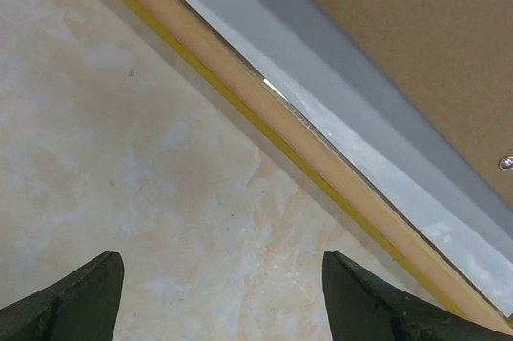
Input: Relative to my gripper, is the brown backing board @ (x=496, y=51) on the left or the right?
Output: Right
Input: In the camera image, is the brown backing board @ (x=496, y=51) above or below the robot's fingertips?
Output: Above
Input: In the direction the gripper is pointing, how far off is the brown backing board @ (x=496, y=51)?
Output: 8.5 cm
